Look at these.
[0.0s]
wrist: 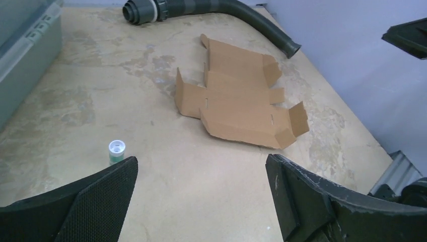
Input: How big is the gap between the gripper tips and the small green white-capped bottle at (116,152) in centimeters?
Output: ~18.1 centimetres
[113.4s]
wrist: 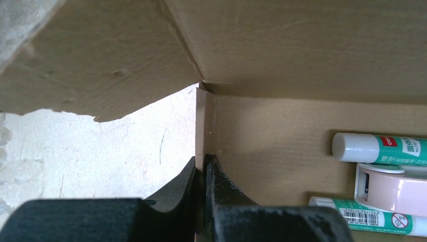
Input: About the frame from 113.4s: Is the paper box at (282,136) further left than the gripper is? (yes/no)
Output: No
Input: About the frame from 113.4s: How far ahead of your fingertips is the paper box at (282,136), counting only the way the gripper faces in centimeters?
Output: ~2.2 centimetres
